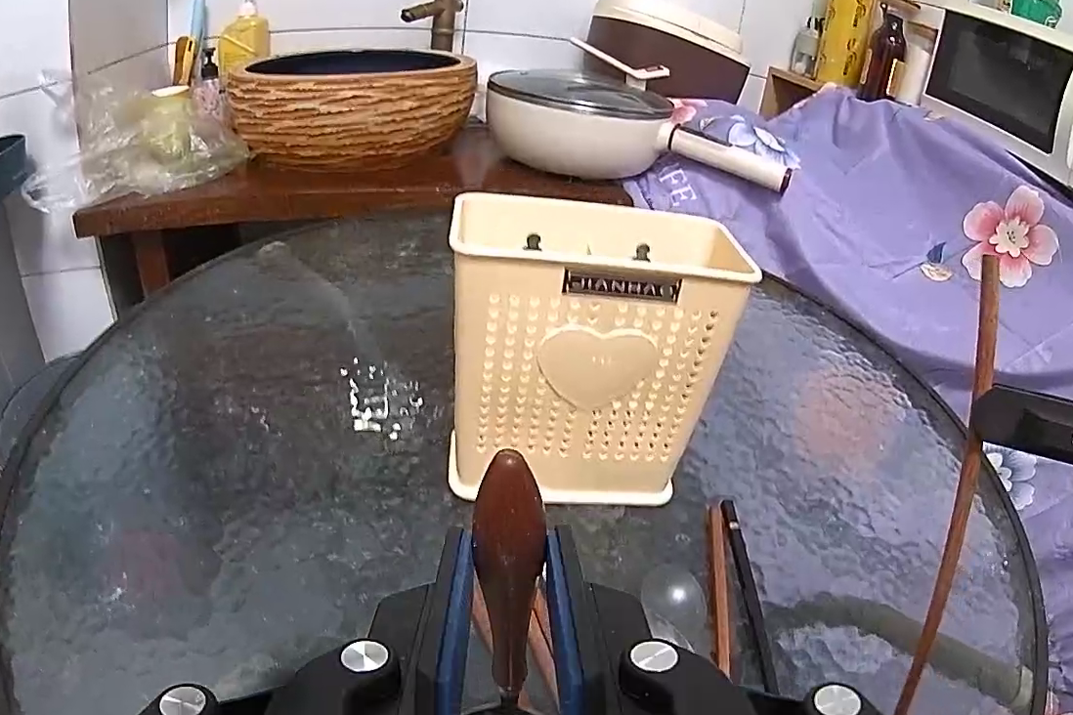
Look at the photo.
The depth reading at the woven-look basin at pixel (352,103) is 680 mm.
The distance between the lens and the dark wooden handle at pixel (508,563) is 114 mm.
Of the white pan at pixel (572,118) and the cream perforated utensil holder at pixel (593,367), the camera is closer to the cream perforated utensil holder.
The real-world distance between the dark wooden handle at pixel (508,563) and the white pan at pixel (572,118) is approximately 735 mm.
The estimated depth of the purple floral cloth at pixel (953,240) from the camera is 699 mm.
